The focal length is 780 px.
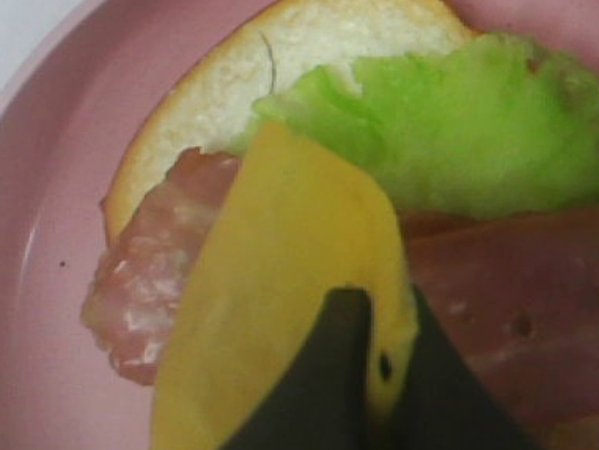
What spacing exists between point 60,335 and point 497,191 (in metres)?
0.111

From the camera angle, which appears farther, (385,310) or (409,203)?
(409,203)

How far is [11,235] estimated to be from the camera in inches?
7.53

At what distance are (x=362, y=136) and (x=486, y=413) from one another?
92mm

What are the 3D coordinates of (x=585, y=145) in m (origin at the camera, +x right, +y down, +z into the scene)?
(0.061, -0.017, 0.162)

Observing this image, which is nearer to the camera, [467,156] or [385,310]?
[385,310]

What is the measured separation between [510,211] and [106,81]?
0.097 metres

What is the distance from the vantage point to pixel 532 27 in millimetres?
179

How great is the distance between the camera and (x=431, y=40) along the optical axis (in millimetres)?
166

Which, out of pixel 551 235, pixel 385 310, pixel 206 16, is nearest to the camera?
pixel 385 310

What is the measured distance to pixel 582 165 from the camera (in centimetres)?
16.2

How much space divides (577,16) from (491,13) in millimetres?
20

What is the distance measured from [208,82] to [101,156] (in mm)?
35

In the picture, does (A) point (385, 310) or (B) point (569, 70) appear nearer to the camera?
(A) point (385, 310)

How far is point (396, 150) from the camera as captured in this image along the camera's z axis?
0.546 ft

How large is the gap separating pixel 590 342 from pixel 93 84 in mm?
123

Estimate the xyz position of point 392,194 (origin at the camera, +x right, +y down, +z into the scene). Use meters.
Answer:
(0.020, -0.006, 0.167)

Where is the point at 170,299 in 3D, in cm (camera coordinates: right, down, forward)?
(-2.6, 1.5, 16.6)

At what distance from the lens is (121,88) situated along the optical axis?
0.613 feet

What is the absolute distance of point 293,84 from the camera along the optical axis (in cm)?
17.0

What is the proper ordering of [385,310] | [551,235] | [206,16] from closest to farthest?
[385,310], [551,235], [206,16]

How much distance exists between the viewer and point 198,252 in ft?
0.541

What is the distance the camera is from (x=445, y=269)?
0.529 feet
